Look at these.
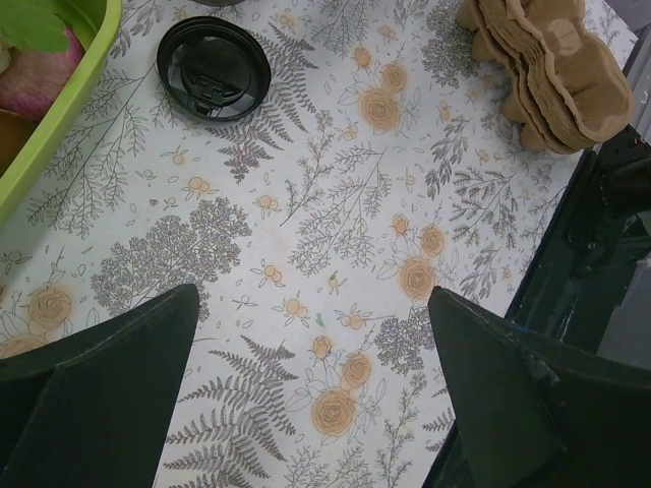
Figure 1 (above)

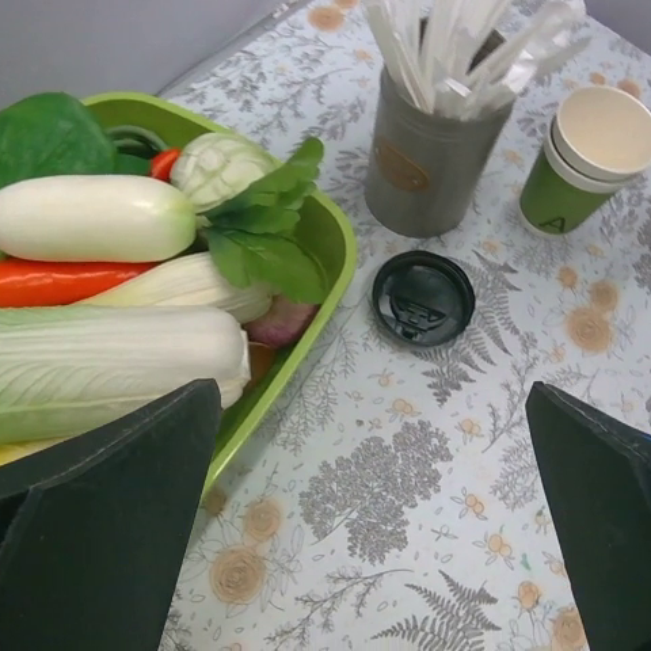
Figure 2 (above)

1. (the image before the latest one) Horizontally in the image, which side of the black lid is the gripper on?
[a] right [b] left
[a] right
